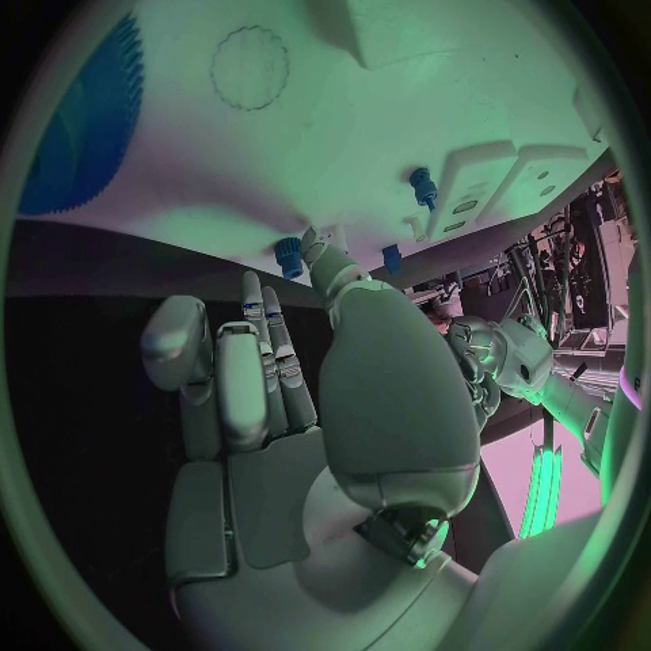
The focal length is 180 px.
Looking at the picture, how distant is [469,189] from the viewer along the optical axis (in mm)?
91

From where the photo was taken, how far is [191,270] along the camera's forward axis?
4.73 inches

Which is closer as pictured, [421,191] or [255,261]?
[421,191]

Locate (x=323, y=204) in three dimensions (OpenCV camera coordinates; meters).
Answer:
(0.002, -0.058, 0.101)

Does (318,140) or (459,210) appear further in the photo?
(459,210)

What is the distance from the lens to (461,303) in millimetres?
1197

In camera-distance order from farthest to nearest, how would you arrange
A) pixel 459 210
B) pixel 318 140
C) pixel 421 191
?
pixel 459 210 > pixel 421 191 > pixel 318 140

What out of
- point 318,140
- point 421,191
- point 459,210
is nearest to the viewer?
point 318,140

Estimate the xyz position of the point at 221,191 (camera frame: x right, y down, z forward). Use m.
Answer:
(-0.045, -0.049, 0.068)

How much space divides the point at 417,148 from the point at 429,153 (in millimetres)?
11

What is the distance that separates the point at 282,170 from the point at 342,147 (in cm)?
2.8

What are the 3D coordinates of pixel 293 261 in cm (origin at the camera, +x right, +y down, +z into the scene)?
(-1.9, -3.7, 12.6)

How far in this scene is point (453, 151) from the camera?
69 mm

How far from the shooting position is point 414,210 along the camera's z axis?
126 mm

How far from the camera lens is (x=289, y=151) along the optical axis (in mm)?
62

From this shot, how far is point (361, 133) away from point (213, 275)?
143 millimetres

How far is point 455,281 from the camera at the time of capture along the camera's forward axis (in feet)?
3.658

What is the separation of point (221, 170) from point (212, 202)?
0.058 feet

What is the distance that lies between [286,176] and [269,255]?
71 mm

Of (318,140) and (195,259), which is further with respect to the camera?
(195,259)

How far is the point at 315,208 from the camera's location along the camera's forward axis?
0.102 meters

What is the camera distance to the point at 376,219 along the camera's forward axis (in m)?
0.130
